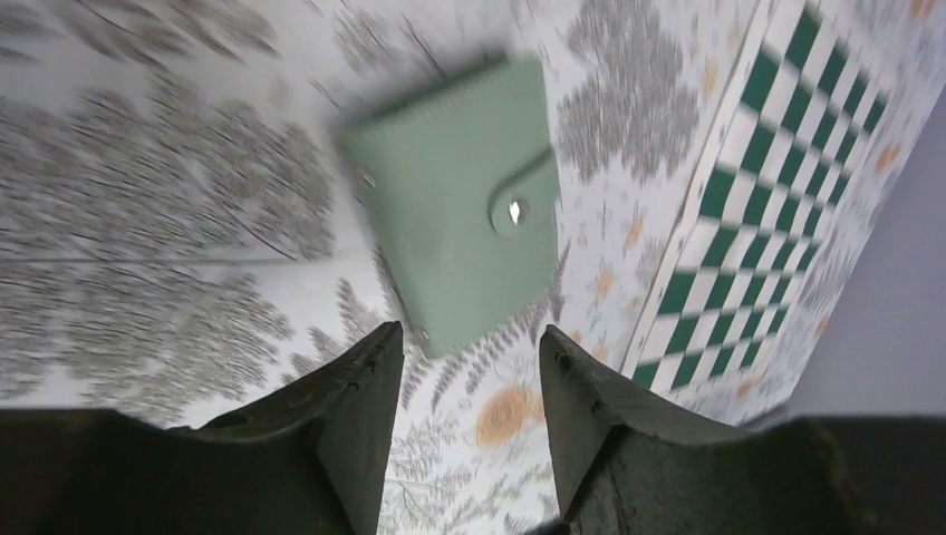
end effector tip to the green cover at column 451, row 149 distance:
6.2 centimetres
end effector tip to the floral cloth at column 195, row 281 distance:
8.5 centimetres
